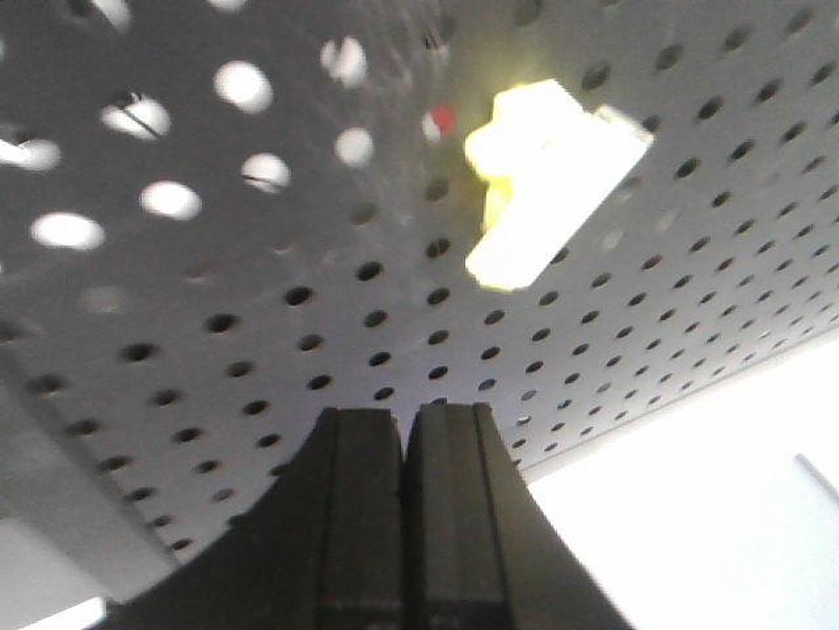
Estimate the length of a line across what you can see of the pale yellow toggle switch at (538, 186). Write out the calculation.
True size ≈ 3.2 cm
Opposite edges: (474, 130), (581, 224)
Size in the image = √((581 − 474)² + (224 − 130)²) = 142 px
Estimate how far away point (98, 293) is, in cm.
12.5
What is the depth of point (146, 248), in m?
0.122
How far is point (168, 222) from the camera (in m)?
0.120
